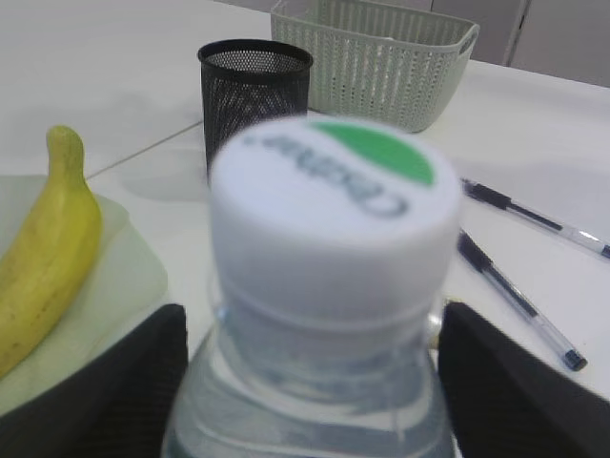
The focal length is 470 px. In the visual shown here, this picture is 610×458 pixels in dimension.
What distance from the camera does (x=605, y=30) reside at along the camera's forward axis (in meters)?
1.351

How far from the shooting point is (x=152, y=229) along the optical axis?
1.099 feet

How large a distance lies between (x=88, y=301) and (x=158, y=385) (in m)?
0.168

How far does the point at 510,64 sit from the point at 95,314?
166.1cm

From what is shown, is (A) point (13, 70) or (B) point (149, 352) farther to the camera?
(A) point (13, 70)

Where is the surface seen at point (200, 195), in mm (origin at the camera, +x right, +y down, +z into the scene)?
(-84, -14, 375)

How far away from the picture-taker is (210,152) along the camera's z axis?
0.363 metres

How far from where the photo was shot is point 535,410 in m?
0.075

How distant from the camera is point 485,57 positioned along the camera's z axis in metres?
1.649

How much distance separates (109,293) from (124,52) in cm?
49.6

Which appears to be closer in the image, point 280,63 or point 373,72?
point 280,63

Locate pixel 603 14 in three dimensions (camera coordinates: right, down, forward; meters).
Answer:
(0.850, -0.566, 1.346)

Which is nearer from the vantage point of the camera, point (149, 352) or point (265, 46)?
point (149, 352)

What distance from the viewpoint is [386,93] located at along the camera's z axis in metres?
0.475

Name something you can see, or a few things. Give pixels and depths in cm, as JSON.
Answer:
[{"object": "basket", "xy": [381, 57], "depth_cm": 45.5}, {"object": "pen holder", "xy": [253, 91], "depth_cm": 31.8}]

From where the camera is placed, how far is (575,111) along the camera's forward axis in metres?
0.595

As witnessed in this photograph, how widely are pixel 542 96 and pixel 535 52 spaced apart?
3.436 ft

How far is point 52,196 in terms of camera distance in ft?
0.776
